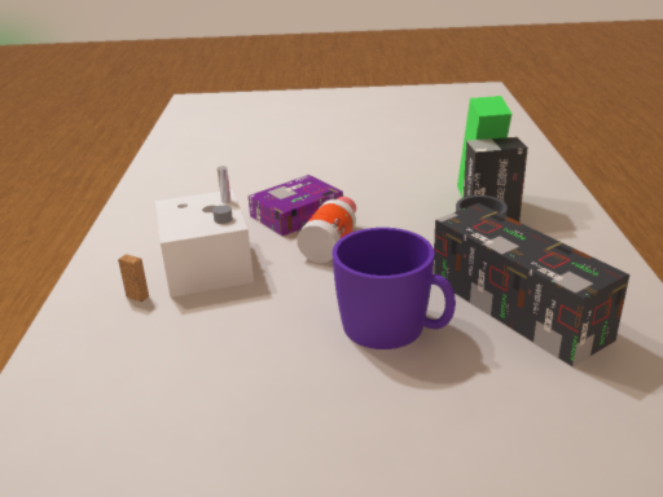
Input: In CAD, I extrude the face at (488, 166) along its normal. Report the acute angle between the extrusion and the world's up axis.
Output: Approximately 90 deg
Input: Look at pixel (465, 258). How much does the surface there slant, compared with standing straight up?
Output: Approximately 0 deg
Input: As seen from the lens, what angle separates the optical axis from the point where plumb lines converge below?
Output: Approximately 60 deg
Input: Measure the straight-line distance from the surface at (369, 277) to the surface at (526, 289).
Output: Approximately 156 mm
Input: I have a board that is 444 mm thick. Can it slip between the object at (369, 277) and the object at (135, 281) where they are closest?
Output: No
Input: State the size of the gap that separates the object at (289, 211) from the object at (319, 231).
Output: Approximately 16 mm
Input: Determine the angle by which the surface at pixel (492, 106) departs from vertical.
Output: Approximately 77 deg
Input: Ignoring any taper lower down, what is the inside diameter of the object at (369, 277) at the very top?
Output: Approximately 90 mm
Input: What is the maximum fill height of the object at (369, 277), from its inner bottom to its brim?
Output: Approximately 83 mm
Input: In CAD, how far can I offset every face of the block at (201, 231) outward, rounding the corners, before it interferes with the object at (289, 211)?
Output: Approximately 44 mm
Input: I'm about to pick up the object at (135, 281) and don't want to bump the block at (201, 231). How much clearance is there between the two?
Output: Approximately 22 mm
